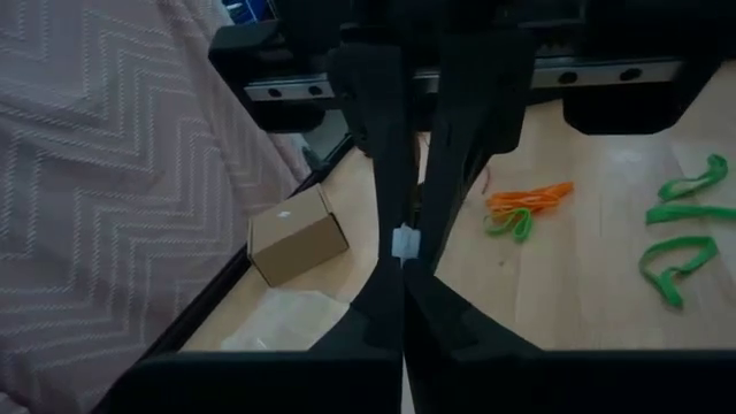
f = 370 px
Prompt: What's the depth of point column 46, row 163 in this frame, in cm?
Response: Somewhere near 82.1 cm.

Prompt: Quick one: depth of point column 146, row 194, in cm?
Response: Somewhere near 99.9 cm.

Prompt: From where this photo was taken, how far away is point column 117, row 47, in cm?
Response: Close to 98.1 cm.

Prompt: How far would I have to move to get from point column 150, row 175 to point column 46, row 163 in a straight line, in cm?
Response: They're about 22.5 cm apart.

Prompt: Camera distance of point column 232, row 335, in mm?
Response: 384 mm.

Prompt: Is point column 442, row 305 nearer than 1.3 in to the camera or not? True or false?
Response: false

